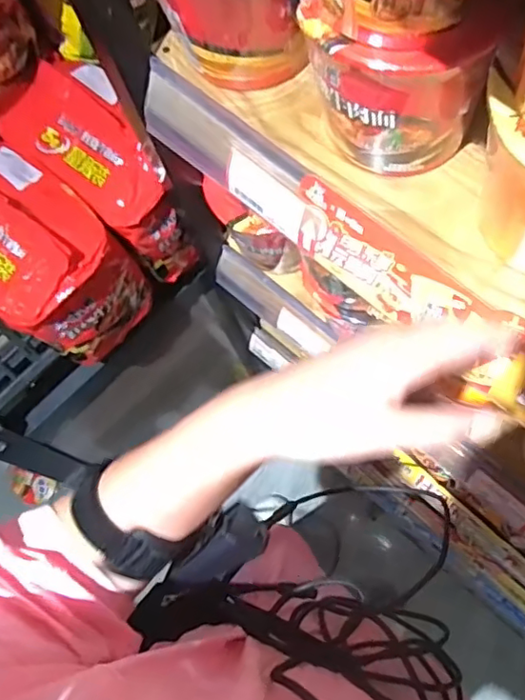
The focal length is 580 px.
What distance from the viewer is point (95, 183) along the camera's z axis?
639mm

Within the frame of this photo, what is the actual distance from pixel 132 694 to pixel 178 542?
0.284 feet

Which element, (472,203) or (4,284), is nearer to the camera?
(472,203)

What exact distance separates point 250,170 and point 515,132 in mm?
216

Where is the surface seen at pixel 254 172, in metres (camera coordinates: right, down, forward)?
(0.000, -0.129, 0.458)

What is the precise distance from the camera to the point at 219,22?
44.0 centimetres

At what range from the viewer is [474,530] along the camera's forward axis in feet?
2.491

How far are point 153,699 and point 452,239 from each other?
0.334 m

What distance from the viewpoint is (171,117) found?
0.494 meters

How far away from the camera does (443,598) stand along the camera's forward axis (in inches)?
46.40

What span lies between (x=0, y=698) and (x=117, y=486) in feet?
0.374

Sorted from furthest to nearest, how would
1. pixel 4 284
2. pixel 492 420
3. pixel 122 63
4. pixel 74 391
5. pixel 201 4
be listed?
pixel 74 391, pixel 4 284, pixel 122 63, pixel 201 4, pixel 492 420

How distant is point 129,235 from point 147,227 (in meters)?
0.021

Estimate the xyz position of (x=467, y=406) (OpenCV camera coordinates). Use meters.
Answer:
(0.097, 0.027, 0.256)

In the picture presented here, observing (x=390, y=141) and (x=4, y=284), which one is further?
(x=4, y=284)

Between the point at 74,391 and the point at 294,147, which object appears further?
the point at 74,391

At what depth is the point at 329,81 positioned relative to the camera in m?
0.368

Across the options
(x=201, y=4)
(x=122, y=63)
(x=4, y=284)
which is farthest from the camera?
(x=4, y=284)

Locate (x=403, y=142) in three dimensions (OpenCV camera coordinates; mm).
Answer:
(95, -132, 382)

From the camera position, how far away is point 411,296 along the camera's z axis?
394mm

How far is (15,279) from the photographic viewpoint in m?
0.612

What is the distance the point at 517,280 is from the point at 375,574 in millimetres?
1121

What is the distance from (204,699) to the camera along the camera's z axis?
0.852 ft
